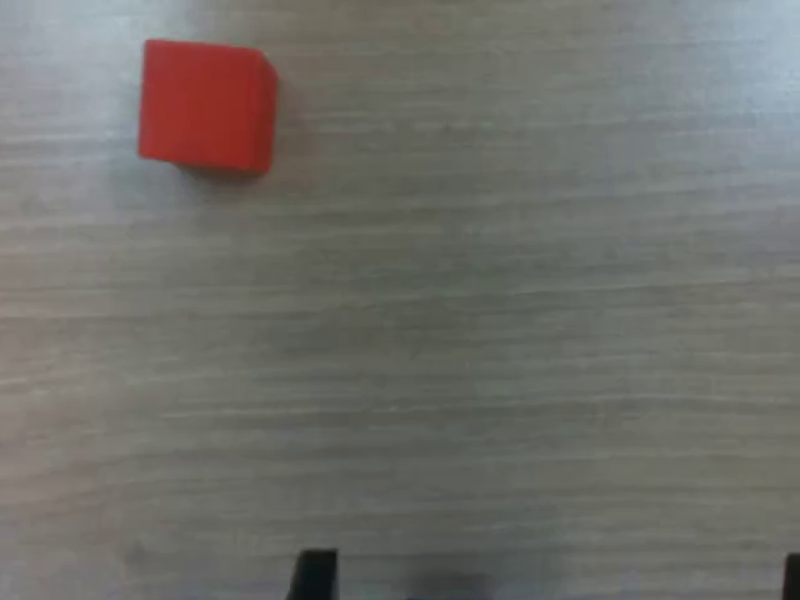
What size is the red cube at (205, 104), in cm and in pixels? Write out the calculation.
Physical span ≈ 3.1 cm
Opposite edges: (141, 99), (274, 111)
Span in the image = √((274 - 141)² + (111 - 99)²) = 134 px
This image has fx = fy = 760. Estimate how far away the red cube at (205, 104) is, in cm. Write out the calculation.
Depth = focal length × physical span / span in the image = 760 × 3.1 / 134 = 17.6 cm
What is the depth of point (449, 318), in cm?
20.0
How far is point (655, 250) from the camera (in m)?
0.198
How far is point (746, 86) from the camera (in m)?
0.193
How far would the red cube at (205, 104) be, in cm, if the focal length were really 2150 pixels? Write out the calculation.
Depth = focal length × physical span / span in the image = 2150 × 3.1 / 134 = 49.7 cm
